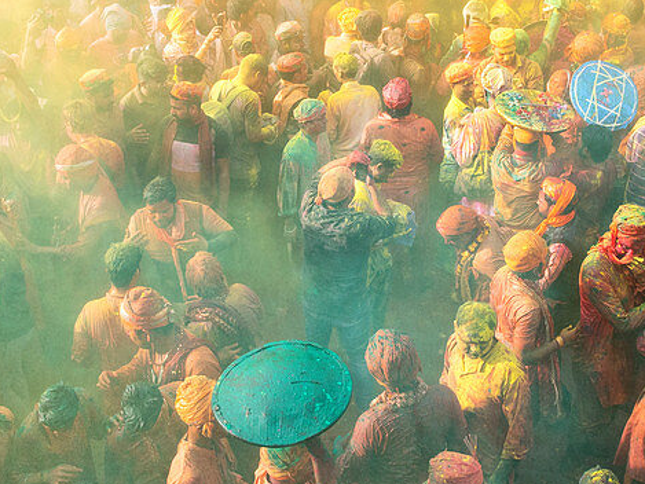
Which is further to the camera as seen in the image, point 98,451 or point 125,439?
point 98,451

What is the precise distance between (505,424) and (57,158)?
372 cm

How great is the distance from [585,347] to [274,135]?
319cm

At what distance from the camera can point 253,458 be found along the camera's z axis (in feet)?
17.0

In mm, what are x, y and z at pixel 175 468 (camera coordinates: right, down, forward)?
(-702, 1078, 4172)

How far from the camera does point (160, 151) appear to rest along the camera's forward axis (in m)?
6.81

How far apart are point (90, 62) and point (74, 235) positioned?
8.51ft

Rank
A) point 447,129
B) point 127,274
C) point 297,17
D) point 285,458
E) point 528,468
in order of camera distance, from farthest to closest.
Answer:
point 297,17, point 447,129, point 528,468, point 127,274, point 285,458

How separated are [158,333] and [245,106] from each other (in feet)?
8.99

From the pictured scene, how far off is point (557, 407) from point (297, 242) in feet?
7.92

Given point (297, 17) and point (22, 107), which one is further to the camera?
point (297, 17)

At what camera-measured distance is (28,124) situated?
23.5 feet

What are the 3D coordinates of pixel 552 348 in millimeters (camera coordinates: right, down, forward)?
(1358, 624, 4981)

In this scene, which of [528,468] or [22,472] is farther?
[528,468]

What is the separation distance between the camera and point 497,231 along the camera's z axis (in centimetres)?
608

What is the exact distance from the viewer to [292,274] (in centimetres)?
765

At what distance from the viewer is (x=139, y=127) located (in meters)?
6.76

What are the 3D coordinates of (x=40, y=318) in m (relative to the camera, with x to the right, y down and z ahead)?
(-1.90, 0.51, 5.84)

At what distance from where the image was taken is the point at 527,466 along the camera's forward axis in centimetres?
573

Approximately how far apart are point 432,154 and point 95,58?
12.0 feet

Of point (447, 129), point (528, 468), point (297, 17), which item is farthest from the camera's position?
point (297, 17)

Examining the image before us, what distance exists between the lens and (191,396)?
13.7 feet

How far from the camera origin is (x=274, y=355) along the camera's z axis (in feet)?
12.5
